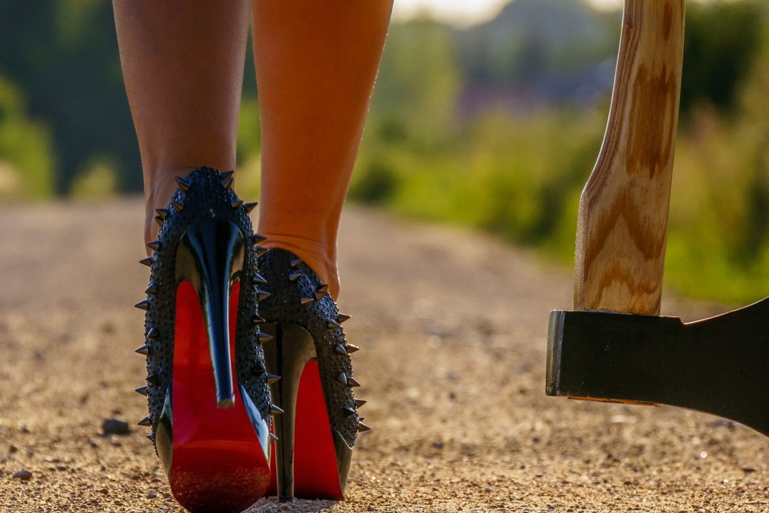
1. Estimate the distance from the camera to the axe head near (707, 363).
Maybe 102.1 centimeters.
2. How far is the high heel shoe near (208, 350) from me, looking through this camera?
93.1 centimeters, roughly.
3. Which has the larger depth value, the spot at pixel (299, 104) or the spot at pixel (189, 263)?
It's the spot at pixel (299, 104).
